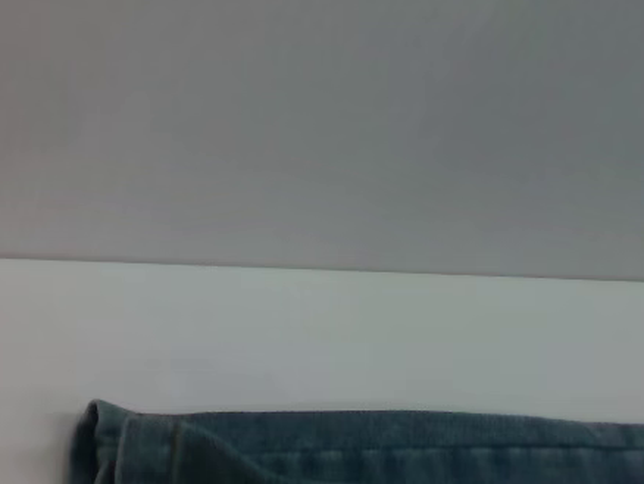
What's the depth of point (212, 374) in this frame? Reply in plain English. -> From the viewpoint of this photo, point (212, 374) is 0.34 m away.
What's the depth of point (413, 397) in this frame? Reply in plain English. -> From the viewpoint of this photo, point (413, 397) is 0.37 m away.
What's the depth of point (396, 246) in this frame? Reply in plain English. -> From the viewpoint of this photo, point (396, 246) is 0.41 m away.
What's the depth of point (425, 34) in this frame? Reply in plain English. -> From the viewpoint of this photo, point (425, 34) is 0.31 m away.
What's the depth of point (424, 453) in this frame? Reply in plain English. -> From the viewpoint of this photo, point (424, 453) is 0.33 m away.
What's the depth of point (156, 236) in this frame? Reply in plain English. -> From the viewpoint of this photo, point (156, 236) is 0.36 m away.
